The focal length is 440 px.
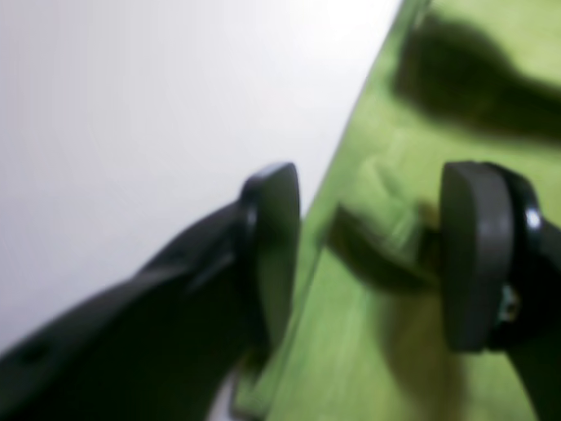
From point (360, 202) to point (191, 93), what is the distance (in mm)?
63

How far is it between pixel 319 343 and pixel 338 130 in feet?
0.226

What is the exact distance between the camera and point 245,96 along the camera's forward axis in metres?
0.147

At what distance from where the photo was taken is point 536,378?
0.080 meters

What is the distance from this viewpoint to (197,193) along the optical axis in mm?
148

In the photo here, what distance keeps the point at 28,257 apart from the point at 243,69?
86mm

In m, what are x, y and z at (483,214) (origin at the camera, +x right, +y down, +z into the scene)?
(0.040, 0.001, 0.081)

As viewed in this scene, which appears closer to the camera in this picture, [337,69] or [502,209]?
[502,209]

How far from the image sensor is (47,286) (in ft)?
0.492

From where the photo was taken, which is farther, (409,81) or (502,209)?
(409,81)

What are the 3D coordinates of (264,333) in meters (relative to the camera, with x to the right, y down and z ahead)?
(-0.003, 0.027, 0.102)

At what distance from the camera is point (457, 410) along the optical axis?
0.445 ft

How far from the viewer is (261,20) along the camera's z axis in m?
0.147

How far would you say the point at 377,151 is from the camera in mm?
140

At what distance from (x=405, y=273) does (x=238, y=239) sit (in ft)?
0.227

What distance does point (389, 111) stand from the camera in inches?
5.58

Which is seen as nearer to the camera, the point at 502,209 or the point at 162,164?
the point at 502,209

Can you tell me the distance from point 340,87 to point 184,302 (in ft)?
0.309

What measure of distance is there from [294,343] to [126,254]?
0.192 feet

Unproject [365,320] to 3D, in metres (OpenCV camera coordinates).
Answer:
(0.028, 0.036, 0.141)

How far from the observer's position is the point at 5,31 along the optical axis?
0.152 m
